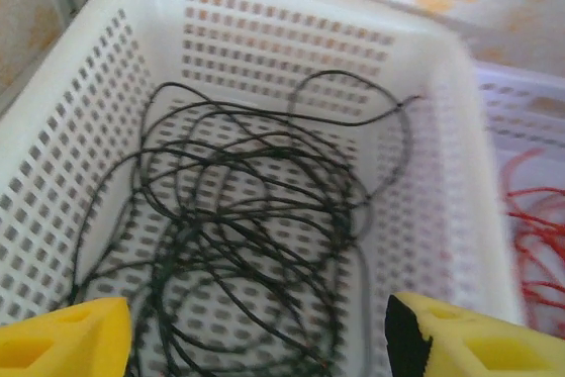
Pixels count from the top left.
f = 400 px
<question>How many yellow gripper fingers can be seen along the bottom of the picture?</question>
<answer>Two yellow fingers</answer>
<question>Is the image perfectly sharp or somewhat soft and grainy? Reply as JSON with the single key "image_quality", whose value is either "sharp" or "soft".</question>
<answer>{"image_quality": "soft"}</answer>
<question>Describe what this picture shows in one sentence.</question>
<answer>Two yellow gripper fingers are held over a white perforated plastic basket containing a tangle of dark cords, with another pale basket holding red cords to its right.</answer>
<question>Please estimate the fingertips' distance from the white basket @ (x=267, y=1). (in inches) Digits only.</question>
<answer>10.3</answer>
